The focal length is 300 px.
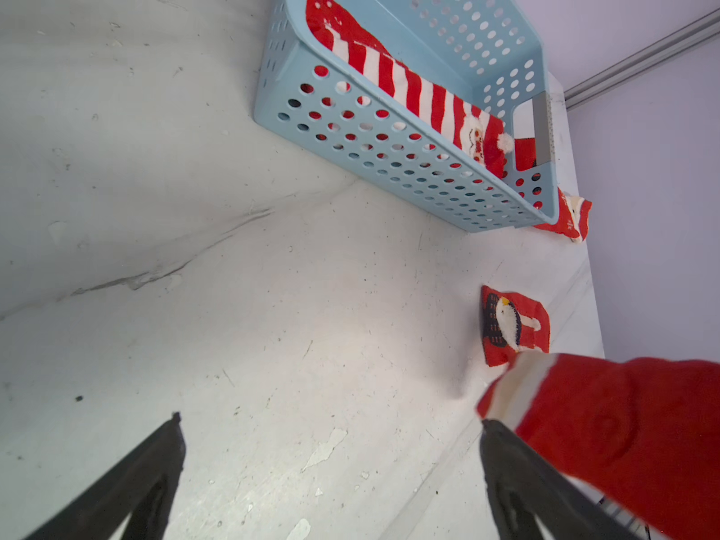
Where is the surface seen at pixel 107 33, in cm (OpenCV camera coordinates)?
(-14.2, -12.5, 15.8)

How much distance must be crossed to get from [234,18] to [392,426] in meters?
0.310

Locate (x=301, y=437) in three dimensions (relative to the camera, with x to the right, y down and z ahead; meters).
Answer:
(-0.039, 0.103, 0.197)

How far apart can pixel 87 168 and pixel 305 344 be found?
6.08 inches

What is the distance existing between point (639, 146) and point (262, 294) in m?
0.772

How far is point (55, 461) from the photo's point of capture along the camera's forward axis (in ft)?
0.407

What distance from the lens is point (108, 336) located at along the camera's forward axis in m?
0.141

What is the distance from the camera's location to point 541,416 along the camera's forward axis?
8.50 inches

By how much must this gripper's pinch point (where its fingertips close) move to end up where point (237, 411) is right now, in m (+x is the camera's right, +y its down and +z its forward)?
(-0.065, 0.029, 0.079)

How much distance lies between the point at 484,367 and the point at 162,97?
14.24 inches

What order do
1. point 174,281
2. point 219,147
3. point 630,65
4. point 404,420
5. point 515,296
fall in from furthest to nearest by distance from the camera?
point 630,65 → point 515,296 → point 404,420 → point 219,147 → point 174,281

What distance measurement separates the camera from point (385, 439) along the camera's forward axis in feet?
0.788

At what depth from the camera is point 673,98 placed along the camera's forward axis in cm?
59.3

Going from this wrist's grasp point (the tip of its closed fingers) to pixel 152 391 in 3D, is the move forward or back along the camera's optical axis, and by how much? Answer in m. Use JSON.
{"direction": "forward", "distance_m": 0.054}

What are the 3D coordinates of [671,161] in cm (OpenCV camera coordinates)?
(55.6, -18.3, 58.7)

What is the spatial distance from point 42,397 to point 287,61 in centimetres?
18.8

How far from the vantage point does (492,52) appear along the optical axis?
361 mm

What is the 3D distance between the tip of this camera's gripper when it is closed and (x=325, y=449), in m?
0.130

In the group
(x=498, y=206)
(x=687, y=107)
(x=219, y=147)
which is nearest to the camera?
(x=219, y=147)

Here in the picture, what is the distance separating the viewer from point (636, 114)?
24.80 inches

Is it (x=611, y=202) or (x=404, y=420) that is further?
(x=611, y=202)

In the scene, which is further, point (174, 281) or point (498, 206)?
point (498, 206)

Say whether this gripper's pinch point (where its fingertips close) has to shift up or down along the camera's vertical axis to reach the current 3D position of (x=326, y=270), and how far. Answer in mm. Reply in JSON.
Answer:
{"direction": "up", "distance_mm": 49}

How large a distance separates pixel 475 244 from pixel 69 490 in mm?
377

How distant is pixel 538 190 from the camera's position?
0.326 metres

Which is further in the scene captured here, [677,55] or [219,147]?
[677,55]

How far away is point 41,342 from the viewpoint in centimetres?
12.6
